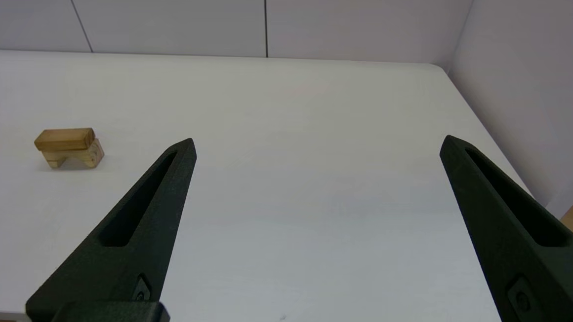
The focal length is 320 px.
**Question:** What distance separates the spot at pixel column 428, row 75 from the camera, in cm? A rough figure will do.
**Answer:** 62

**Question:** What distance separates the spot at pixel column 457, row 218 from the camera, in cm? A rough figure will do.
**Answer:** 34

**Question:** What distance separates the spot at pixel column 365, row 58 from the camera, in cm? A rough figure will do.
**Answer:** 64

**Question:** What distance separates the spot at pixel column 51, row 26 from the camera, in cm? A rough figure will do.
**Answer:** 62

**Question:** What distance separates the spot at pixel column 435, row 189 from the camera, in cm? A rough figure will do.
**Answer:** 38

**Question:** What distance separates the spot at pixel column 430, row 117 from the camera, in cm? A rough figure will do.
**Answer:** 50

